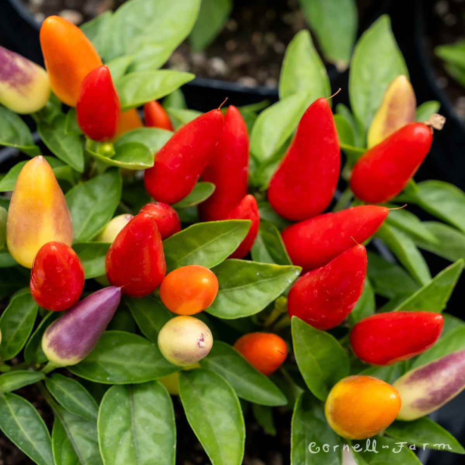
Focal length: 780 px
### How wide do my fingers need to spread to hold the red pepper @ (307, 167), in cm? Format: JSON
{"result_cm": 1.8}

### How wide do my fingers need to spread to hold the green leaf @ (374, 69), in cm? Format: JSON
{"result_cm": 2.2}

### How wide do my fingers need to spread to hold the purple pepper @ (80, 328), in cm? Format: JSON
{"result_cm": 1.2}

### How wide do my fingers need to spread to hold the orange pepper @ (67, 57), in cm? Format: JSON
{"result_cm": 1.5}

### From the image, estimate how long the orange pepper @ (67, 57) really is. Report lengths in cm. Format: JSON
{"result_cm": 2.7}

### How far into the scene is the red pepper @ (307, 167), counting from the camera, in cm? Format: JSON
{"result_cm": 23.5}

